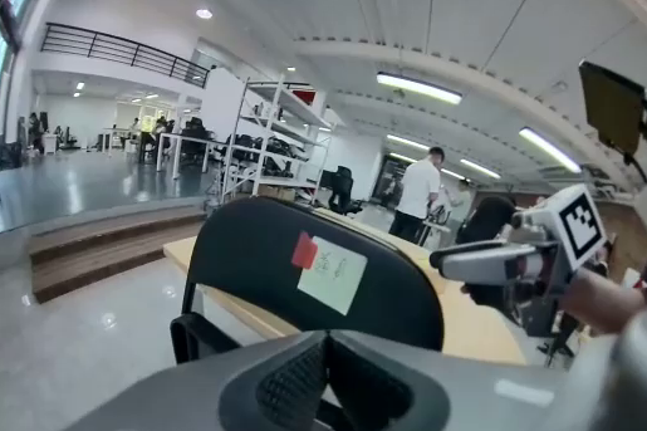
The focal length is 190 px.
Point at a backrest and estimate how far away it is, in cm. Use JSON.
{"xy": [386, 299], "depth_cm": 21.3}
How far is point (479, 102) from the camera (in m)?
2.081
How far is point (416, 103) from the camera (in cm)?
310.4
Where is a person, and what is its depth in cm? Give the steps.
Location: (421, 186)
Opposite edges: (402, 188), (438, 197)
Apparent span = √((438 - 402)² + (197 - 188)²) = 37 px
Real span ≈ 42.2 cm
Depth = focal length · real span / apparent span = 190 · 42.2 / 37 = 216.7 cm
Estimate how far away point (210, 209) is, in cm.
213.5
